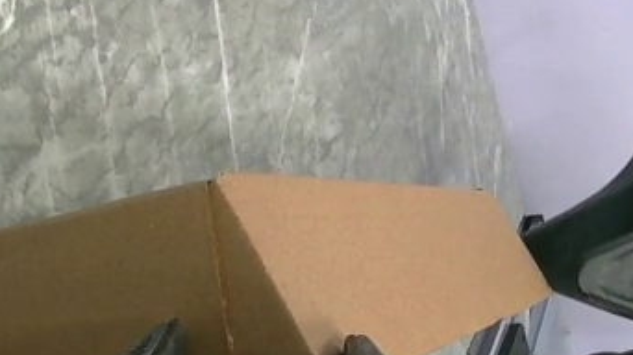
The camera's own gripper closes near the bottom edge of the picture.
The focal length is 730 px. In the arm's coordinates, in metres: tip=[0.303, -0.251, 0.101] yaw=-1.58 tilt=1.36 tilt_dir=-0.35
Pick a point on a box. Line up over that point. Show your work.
Box: pixel (274, 267)
Where the gripper would land: (261, 347)
Gap right in the picture ≈ -0.004 m
Gap up in the picture ≈ 0.015 m
Picture right, in the arm's axes = (cos(yaw), sin(yaw)) = (cos(-1.58), sin(-1.58)) = (-0.009, -1.000)
Picture up, in the arm's axes = (-sin(yaw), cos(yaw)) = (1.000, -0.009)
Move = gap right × picture right + gap up × picture up = -0.004 × (-0.009, -1.000) + 0.015 × (1.000, -0.009) = (0.015, 0.004) m
Goal = tip + move = (0.303, -0.251) + (0.015, 0.004) = (0.318, -0.247) m
Distance to move = √(0.015² + 0.004²) = 0.016 m
Already lined up (within 0.02 m)? 0.016 < 0.02, so yes
